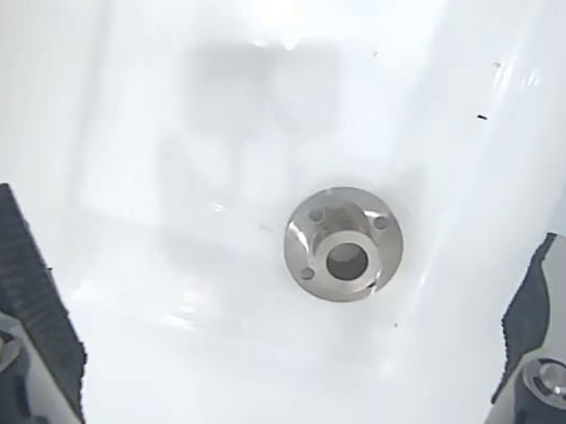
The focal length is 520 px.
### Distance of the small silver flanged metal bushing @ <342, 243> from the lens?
229 millimetres

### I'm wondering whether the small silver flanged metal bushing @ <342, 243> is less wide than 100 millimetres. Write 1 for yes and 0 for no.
1

